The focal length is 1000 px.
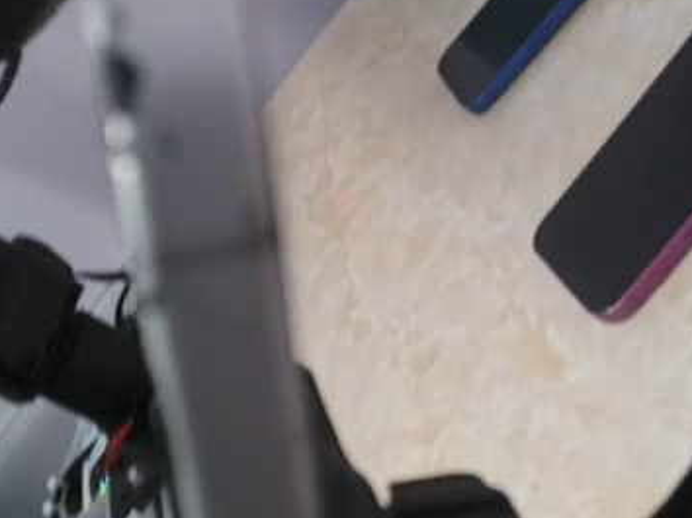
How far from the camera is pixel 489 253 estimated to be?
1.389 ft

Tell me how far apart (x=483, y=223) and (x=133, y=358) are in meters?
0.282

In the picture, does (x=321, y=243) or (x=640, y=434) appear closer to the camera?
(x=640, y=434)

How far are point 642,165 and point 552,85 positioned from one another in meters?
0.105

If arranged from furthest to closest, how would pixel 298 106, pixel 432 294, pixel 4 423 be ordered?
pixel 4 423 → pixel 298 106 → pixel 432 294

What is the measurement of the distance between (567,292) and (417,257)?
4.42 inches

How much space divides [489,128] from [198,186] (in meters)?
0.429

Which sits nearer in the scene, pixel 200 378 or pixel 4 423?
pixel 200 378

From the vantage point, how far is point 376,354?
0.454 m

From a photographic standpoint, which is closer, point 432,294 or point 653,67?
point 653,67

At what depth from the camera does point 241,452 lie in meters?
0.063

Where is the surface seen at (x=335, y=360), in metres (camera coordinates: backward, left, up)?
(-0.480, 0.005, -0.049)

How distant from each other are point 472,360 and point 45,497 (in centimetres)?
43.5

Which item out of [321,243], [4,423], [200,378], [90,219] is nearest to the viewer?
[200,378]

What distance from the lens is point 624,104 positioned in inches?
15.72

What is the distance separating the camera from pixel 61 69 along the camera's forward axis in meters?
0.753

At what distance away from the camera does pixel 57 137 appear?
2.554ft

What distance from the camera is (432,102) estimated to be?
0.536m

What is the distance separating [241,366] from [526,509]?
28.7 cm

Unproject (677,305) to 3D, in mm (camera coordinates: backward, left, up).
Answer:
(-321, -110, -15)

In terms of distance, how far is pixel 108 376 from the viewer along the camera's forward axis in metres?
0.609

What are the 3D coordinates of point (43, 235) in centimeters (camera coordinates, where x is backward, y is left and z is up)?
(-81.7, 25.3, 2.0)

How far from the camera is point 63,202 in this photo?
80.7 cm
